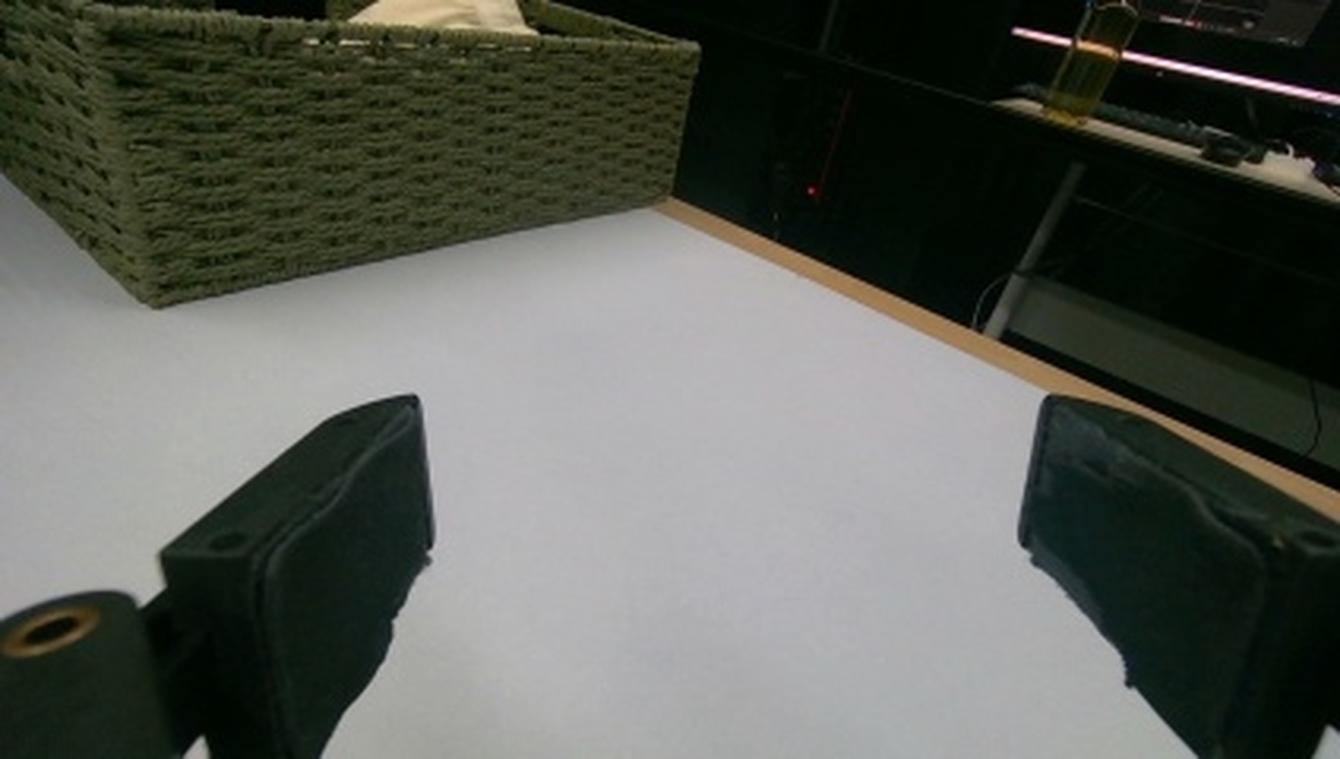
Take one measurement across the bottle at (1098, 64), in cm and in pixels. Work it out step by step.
Real size ≈ 8.0 cm
Opposite edges: (1069, 50), (1115, 72)
Size in the image = √((1115 − 1069)² + (72 − 50)²) = 51 px
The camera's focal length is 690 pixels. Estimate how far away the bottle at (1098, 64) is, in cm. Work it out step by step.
Depth = focal length × real size ÷ size in the image = 690 × 8.0 ÷ 51 = 108.2 cm
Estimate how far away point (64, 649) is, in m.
0.054
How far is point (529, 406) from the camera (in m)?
0.295
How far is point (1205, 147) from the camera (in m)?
1.110
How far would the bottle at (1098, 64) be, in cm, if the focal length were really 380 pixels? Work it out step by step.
Depth = focal length × real size ÷ size in the image = 380 × 8.0 ÷ 51 = 59.6 cm
